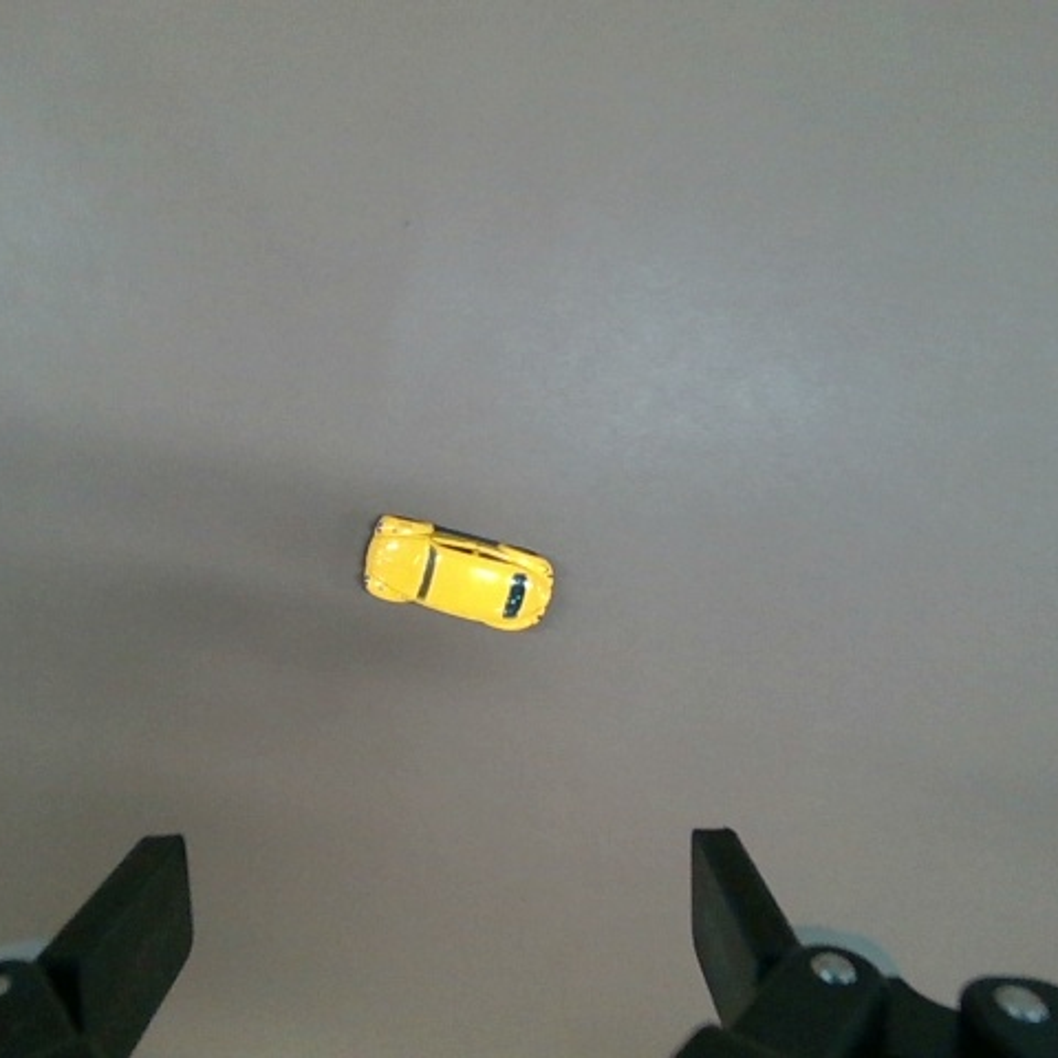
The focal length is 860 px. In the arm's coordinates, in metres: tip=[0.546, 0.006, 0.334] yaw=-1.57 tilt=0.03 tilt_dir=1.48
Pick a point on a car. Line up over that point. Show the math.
Car: at (422, 563)
Spot straight below the gripper: (491, 582)
Offset right in the picture ≈ -0.037 m
Offset up in the picture ≈ 0.010 m
Picture right, in the arm's axes = (cos(yaw), sin(yaw)) = (cos(-1.57), sin(-1.57)) = (0.001, -1.000)
Picture up, in the arm's axes = (-sin(yaw), cos(yaw)) = (1.000, 0.001)
Move = offset right × picture right + offset up × picture up = -0.037 × (0.001, -1.000) + 0.010 × (1.000, 0.001) = (0.010, 0.037) m
Target = tip + move = (0.546, 0.006) + (0.010, 0.037) = (0.556, 0.043) m
Length of the move = √(0.010² + 0.037²) = 0.038 m
Already lined up (within 0.02 m)? 0.038 ≥ 0.02, so no
